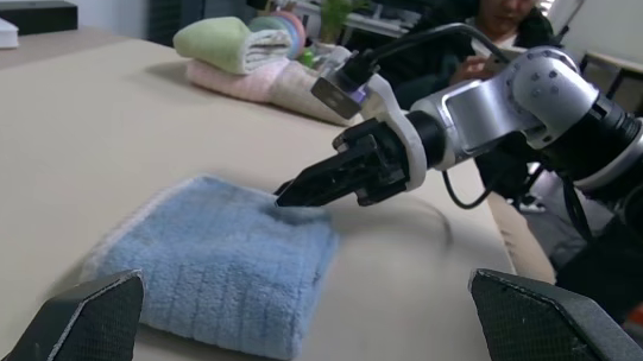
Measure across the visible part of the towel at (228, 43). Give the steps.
Real size ≈ 15.2 cm
Opposite edges: (180, 32), (282, 57)
Size in pixels = sqrt((282 - 180)^2 + (57 - 32)^2) = 105 px
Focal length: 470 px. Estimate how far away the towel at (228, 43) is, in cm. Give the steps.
Distance = focal length * real size / size in pixels = 470 * 15.2 / 105 = 68.0 cm
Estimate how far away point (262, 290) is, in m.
0.235
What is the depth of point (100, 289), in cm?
8.2
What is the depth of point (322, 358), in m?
0.254
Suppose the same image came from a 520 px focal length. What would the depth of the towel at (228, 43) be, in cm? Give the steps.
Distance = focal length * real size / size in pixels = 520 * 15.2 / 105 = 75.3 cm
